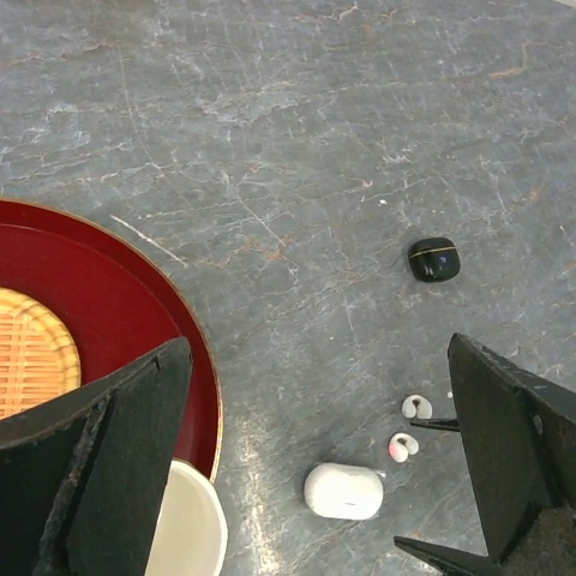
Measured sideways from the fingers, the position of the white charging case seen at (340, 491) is 0.014 m right.
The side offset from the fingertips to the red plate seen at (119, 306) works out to 0.150 m left.
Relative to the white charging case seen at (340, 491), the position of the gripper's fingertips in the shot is higher.
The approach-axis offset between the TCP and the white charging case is 0.031 m.
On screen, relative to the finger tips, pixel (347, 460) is lower.
